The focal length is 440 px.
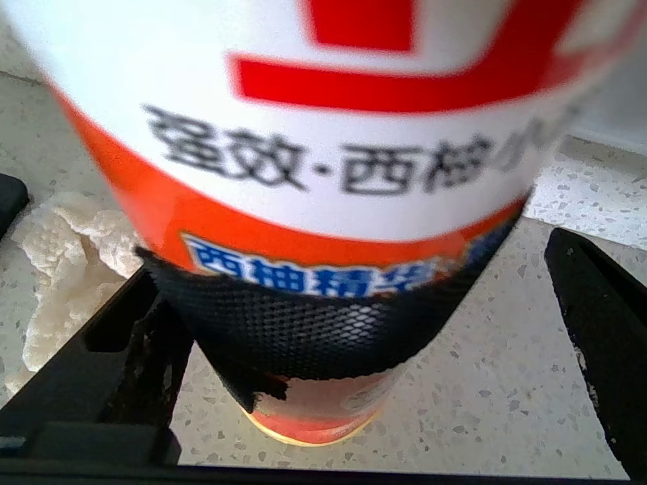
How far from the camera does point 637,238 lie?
198mm

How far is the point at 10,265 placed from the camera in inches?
6.92

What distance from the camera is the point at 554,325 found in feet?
0.568

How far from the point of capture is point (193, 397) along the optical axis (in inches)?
6.18

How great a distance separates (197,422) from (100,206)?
0.089 metres

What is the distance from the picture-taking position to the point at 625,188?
0.185 m

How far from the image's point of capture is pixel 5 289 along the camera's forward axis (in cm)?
17.2

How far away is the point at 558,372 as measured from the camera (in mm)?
165

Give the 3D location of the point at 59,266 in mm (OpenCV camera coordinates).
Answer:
(-95, 9, 162)

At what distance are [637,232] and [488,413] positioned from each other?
0.115 metres

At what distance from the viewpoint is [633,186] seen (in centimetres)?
18.4

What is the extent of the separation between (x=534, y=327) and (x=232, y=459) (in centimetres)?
12.5

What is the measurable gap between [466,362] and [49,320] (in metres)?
0.151

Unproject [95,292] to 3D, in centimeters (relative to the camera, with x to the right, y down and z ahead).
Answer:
(-8.1, 1.8, 15.9)

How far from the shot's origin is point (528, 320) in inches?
6.84

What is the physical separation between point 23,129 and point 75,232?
7.2 cm

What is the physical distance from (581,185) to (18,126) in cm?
25.2

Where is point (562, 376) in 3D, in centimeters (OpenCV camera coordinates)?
(9.3, 5.2, 16.4)
